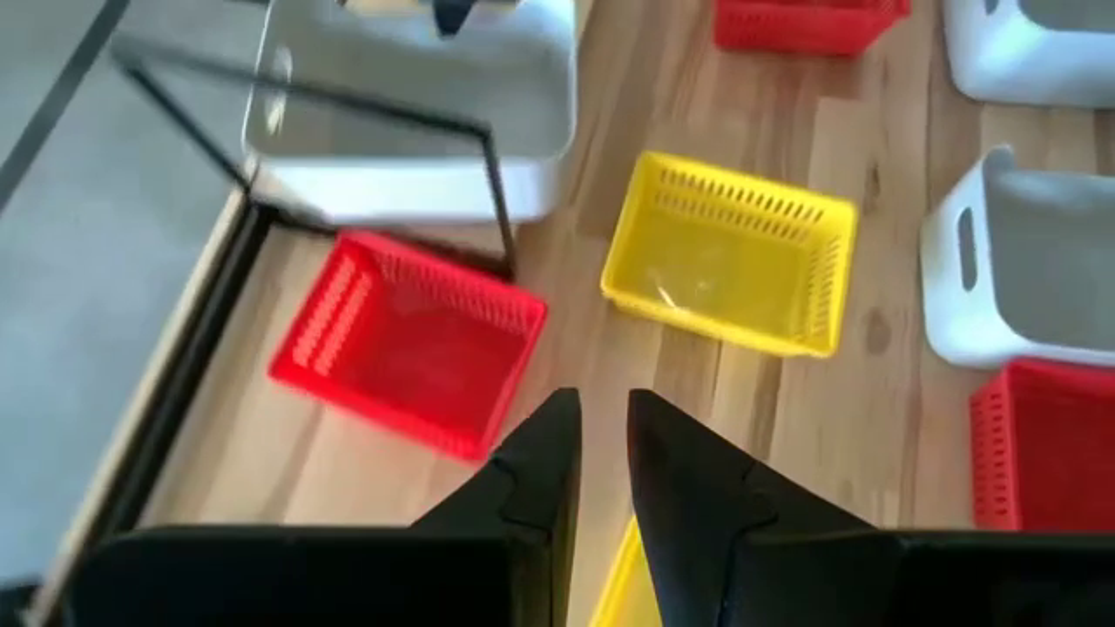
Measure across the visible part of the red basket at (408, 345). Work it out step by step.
Actual span ≈ 15.3 cm
Opposite edges: (308, 296), (516, 385)
Apparent span = sqrt((516 - 308)^2 + (385 - 296)^2) = 226 px
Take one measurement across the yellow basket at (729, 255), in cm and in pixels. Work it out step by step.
Actual span ≈ 11.4 cm
Opposite edges: (712, 337), (754, 179)
Apparent span = sqrt((754 - 712)^2 + (337 - 179)^2) = 163 px
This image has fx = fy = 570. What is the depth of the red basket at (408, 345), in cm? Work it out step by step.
Distance from the camera = focal length * actual span / apparent span = 570 * 15.3 / 226 = 38.6 cm
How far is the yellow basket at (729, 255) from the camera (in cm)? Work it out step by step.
Distance from the camera = focal length * actual span / apparent span = 570 * 11.4 / 163 = 39.9 cm
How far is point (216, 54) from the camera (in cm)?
157.3
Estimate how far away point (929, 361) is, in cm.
40.4
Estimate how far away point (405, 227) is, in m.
0.396
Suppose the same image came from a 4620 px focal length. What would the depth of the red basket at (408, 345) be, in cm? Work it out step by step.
Distance from the camera = focal length * actual span / apparent span = 4620 * 15.3 / 226 = 312.8 cm
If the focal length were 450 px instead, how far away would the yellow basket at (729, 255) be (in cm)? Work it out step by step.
Distance from the camera = focal length * actual span / apparent span = 450 * 11.4 / 163 = 31.5 cm
